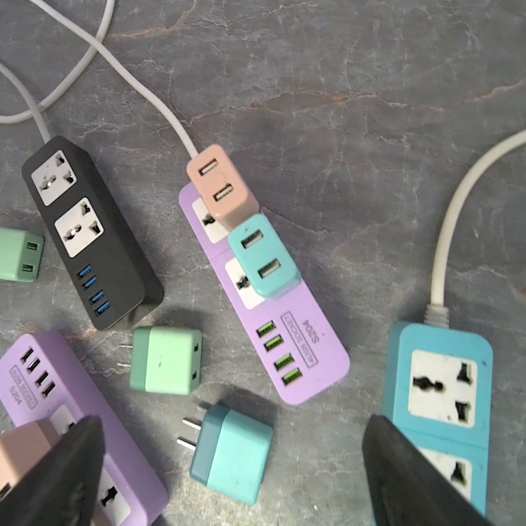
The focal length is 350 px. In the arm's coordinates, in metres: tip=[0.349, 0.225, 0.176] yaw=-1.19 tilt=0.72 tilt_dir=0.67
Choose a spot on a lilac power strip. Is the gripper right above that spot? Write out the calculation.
Lilac power strip: at (300, 349)
Going straight down, the gripper lands at: (279, 370)
Error right in the picture ~ 0.013 m
Error up in the picture ~ 0.013 m
Picture right, in the arm's axes = (cos(yaw), sin(yaw)) = (cos(-1.19), sin(-1.19)) = (0.372, -0.928)
Picture up, in the arm's axes = (-sin(yaw), cos(yaw)) = (0.928, 0.372)
Move = error right * picture right + error up * picture up = 0.013 * (0.372, -0.928) + 0.013 * (0.928, 0.372) = (0.017, -0.007) m
Goal = tip + move = (0.349, 0.225) + (0.017, -0.007) = (0.366, 0.218) m
Length of the move = sqrt(0.017**2 + (-0.007)**2) = 0.018 m
Lined up (within 0.02 m)? 0.018 < 0.02, so yes
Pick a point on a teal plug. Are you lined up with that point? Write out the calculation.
Teal plug: at (231, 448)
Going straight down, the gripper lands at: (279, 370)
Error right in the picture ~ -0.033 m
Error up in the picture ~ -0.045 m
Picture right, in the arm's axes = (cos(yaw), sin(yaw)) = (cos(-1.19), sin(-1.19)) = (0.372, -0.928)
Picture up, in the arm's axes = (-sin(yaw), cos(yaw)) = (0.928, 0.372)
Move = error right * picture right + error up * picture up = -0.033 * (0.372, -0.928) + (-0.045) * (0.928, 0.372) = (-0.054, 0.014) m
Goal = tip + move = (0.349, 0.225) + (-0.054, 0.014) = (0.295, 0.239) m
Length of the move = sqrt((-0.054)**2 + 0.014**2) = 0.056 m
Lined up (within 0.02 m)? 0.056 >= 0.02, so no
